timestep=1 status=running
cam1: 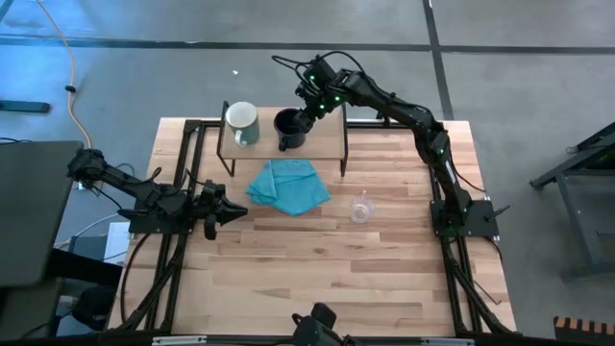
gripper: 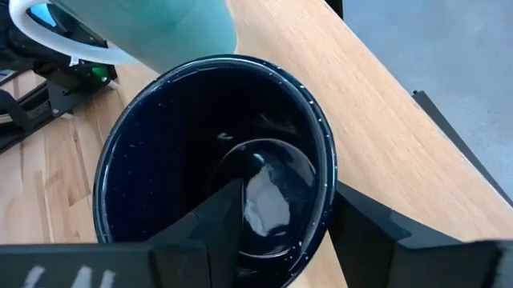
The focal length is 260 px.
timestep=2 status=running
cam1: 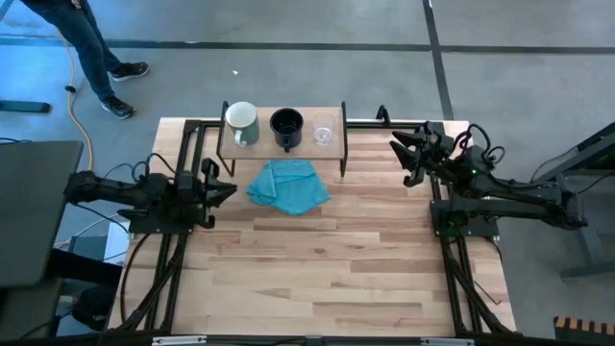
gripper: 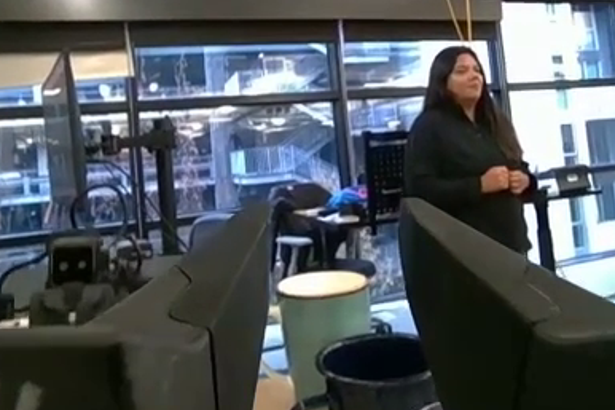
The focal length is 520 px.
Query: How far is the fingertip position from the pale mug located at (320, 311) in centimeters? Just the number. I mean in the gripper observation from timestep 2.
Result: 41.0
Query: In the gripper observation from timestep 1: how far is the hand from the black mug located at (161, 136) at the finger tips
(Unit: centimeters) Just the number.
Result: 6.4
